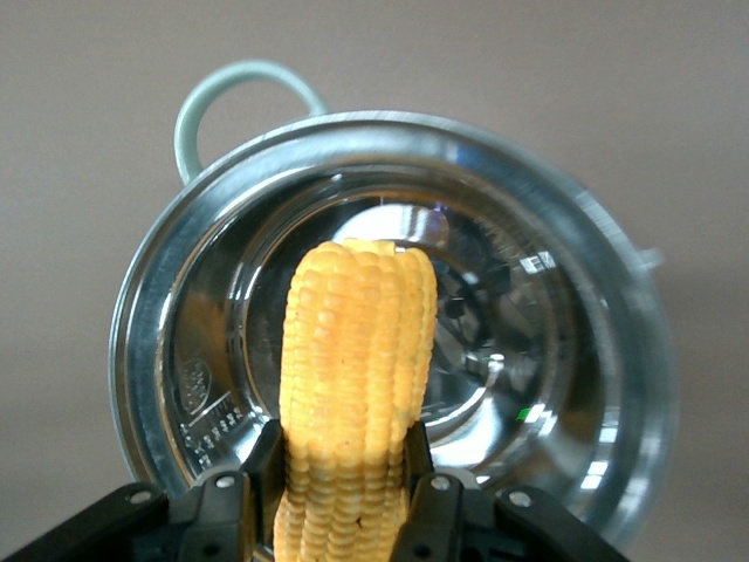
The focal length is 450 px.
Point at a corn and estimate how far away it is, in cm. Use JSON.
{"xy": [359, 321], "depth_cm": 14.3}
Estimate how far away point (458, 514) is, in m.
0.104
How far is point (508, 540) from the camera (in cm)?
10.1
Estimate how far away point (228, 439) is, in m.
0.202
